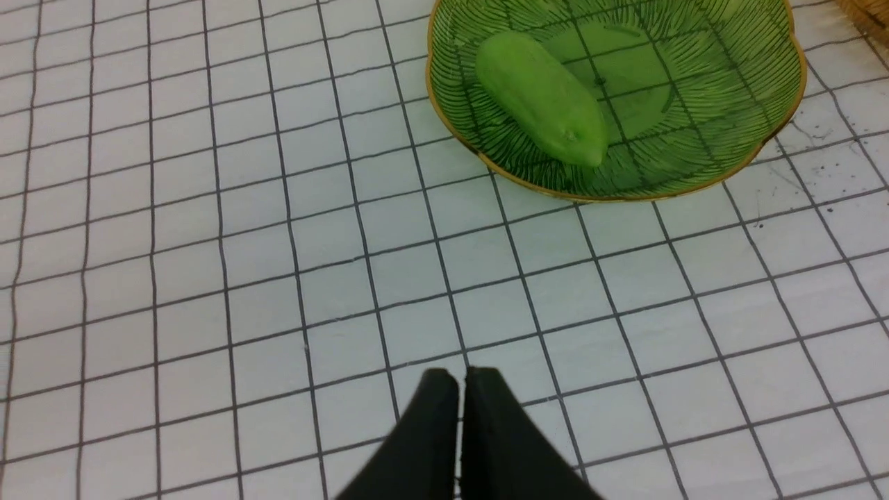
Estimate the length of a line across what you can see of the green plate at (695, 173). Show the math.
True size ≈ 23.1 cm
Edges: (431, 101), (800, 101)
Apparent size = 800 - 431 = 369 px
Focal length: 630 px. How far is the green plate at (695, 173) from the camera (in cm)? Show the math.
Depth = focal length × true size / apparent size = 630 × 23.1 / 369 = 39.4 cm
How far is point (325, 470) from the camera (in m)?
0.36
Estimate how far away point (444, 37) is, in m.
0.46
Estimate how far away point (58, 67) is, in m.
0.52
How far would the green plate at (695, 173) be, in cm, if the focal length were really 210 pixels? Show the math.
Depth = focal length × true size / apparent size = 210 × 23.1 / 369 = 13.1 cm
